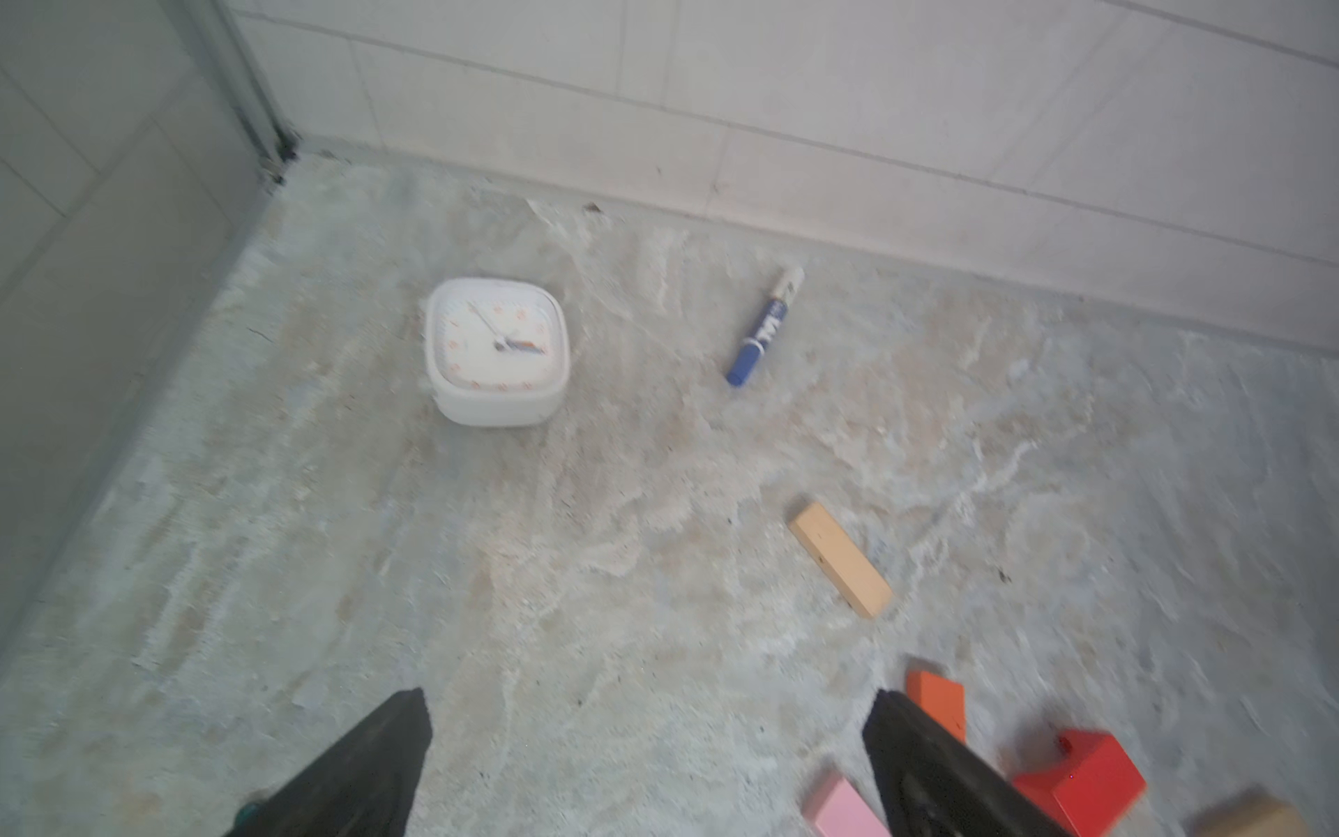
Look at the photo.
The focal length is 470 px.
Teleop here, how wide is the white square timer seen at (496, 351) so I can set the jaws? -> I'd put it at 0.090 m.
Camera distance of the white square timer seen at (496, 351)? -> 0.317 m or so.
